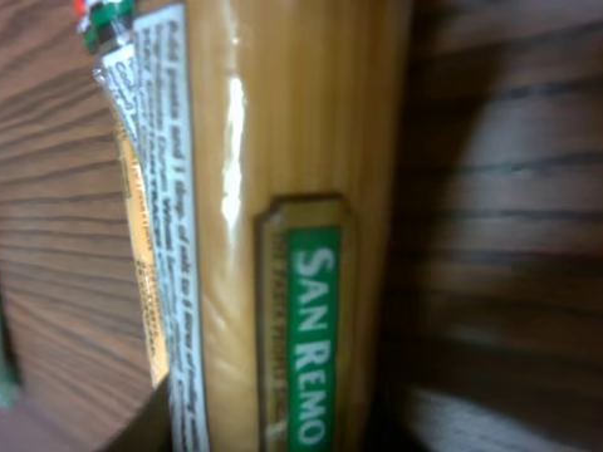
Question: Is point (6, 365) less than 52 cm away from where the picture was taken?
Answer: Yes

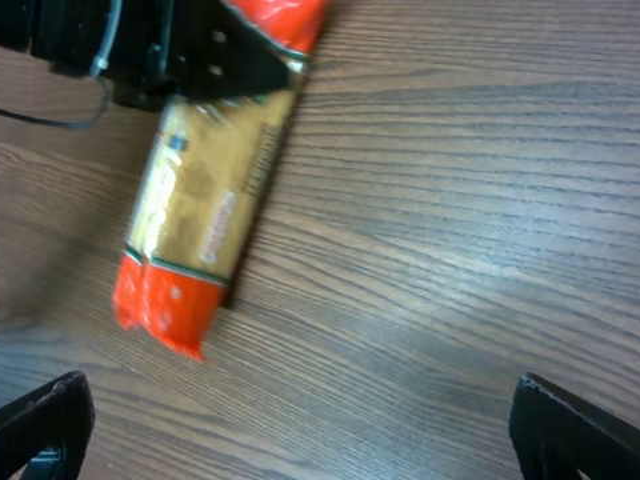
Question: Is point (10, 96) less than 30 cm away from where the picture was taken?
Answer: No

